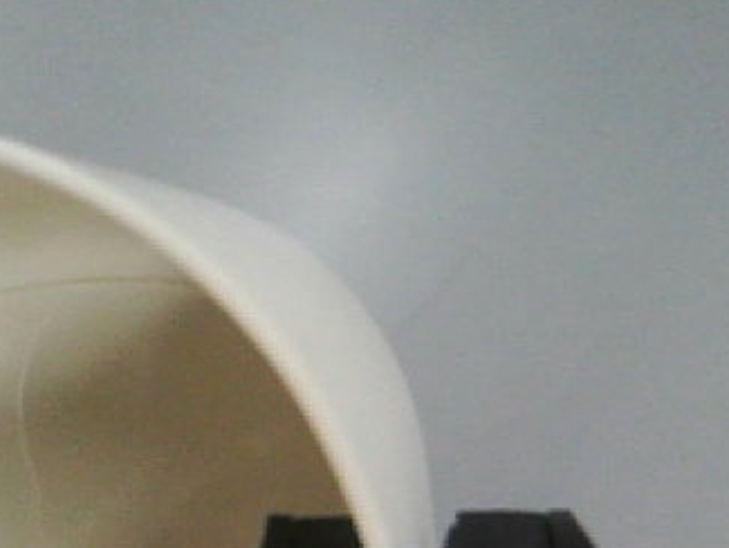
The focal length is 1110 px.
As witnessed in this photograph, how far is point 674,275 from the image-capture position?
1.399 m

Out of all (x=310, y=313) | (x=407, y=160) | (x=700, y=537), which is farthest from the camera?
(x=407, y=160)

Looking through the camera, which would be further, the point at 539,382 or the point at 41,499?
the point at 539,382

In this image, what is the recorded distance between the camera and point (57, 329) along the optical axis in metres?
0.181

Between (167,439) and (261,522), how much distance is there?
2.1 cm

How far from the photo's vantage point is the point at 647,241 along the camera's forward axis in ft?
4.650

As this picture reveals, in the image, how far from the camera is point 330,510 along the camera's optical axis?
0.178 meters

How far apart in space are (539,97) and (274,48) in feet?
1.246

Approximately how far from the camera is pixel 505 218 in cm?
143.5

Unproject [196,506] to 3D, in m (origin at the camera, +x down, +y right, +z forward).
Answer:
(0.039, -0.028, 0.187)

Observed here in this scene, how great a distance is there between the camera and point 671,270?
1.402 m

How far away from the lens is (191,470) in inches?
7.39

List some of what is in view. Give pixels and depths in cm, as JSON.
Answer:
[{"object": "white bin", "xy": [41, 461], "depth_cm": 18.8}]

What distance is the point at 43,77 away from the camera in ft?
5.160

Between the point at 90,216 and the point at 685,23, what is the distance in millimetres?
1579

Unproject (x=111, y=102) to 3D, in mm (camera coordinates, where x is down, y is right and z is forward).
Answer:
(-236, -347, 1549)

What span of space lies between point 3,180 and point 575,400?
120.0cm

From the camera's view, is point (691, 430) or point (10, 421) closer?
point (10, 421)
